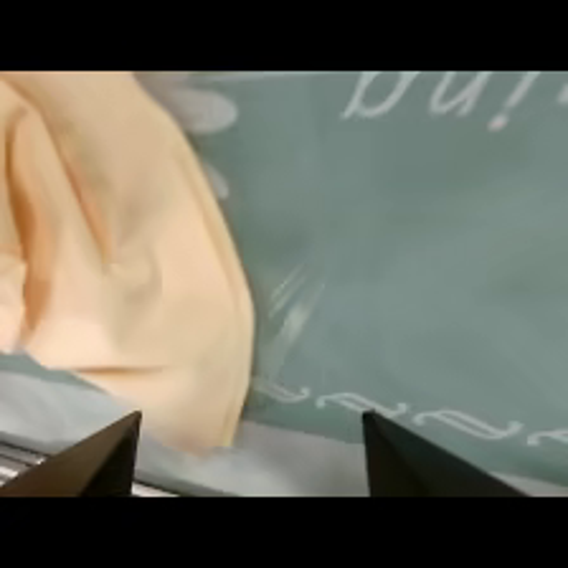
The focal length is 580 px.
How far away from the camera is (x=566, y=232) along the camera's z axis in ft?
0.494

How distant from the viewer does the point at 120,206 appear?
21.5cm

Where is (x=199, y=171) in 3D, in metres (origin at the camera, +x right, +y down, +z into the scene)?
(-0.016, -0.048, 0.191)

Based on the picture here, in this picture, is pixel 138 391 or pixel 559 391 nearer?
pixel 559 391

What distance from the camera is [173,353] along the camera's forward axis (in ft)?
0.771

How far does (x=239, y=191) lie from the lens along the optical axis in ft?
0.612

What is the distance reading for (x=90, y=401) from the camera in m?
0.295

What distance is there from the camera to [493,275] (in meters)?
0.166

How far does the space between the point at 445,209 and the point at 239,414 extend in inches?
4.98

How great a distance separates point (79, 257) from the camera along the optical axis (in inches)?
8.77

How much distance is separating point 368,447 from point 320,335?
4.2 cm

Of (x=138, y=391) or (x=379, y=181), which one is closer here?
(x=379, y=181)

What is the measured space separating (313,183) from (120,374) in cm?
12.4

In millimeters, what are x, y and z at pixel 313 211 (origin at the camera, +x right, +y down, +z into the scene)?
(20, -32, 178)

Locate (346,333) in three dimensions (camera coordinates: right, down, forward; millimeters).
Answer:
(35, 6, 202)

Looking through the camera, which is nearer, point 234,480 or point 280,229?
point 280,229

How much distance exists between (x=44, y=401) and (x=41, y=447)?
0.143ft

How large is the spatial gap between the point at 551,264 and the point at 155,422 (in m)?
0.172

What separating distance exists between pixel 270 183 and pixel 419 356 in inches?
2.96

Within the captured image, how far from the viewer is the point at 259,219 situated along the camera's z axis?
0.189m

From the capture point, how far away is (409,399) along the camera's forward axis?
205 millimetres
